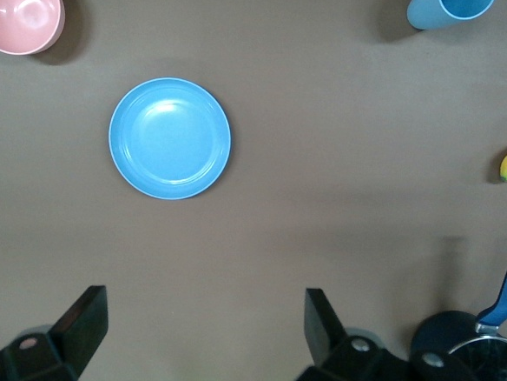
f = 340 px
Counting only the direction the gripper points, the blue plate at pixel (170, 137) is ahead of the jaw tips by 0.413m.
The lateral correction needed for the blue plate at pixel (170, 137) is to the left.
